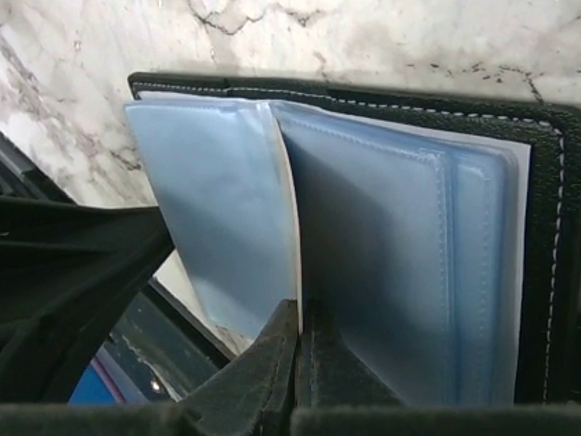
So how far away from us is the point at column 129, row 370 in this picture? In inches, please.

The camera is 16.5 inches from the point at column 129, row 370.

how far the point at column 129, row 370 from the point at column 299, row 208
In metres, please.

Roughly 0.324 metres in a straight line.

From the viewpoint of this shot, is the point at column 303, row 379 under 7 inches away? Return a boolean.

true

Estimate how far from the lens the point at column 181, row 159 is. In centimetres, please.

Depth: 18.0 centimetres.

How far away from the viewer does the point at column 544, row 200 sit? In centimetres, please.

About 9.1 centimetres.

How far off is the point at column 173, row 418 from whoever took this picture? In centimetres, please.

That's 3.8 centimetres.

